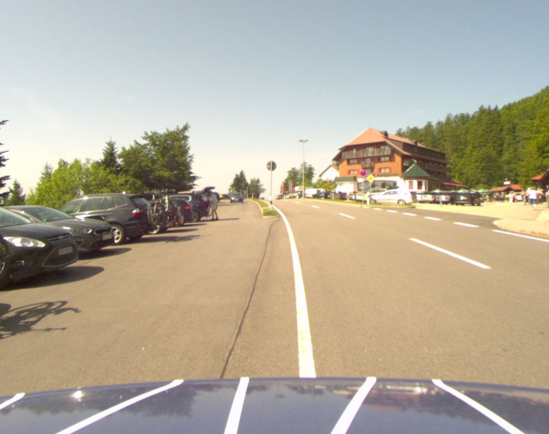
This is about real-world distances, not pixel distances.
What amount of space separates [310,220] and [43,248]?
14716 millimetres

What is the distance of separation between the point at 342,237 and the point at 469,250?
3885 mm

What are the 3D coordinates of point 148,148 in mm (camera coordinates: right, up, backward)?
(-14027, 7539, -39726)

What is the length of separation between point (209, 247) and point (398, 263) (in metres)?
5.21

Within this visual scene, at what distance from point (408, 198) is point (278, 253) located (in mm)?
27928

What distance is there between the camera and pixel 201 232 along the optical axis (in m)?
15.1

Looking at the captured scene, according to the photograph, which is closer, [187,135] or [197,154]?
[187,135]

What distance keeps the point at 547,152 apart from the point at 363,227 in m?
75.1

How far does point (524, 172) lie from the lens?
75.9 metres

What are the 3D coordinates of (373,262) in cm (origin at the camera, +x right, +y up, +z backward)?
(212, -98, -857)

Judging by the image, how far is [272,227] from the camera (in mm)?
16603

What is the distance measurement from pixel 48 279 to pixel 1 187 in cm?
1211

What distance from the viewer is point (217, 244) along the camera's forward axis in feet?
38.4

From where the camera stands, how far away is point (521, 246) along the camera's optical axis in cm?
1063

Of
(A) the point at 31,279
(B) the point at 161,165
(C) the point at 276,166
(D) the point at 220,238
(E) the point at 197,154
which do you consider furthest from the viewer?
(E) the point at 197,154

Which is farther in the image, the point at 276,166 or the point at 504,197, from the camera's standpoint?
the point at 504,197

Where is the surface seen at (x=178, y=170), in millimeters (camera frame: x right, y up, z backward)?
(-11925, 5685, -44599)

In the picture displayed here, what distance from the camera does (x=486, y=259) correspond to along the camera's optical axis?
351 inches

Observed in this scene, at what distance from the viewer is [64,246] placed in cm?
673

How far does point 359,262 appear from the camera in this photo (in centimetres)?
862

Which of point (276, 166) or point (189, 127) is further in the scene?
point (189, 127)

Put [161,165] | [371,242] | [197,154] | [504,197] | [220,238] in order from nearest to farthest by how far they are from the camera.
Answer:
[371,242] → [220,238] → [161,165] → [197,154] → [504,197]

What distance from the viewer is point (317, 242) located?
11.8 meters
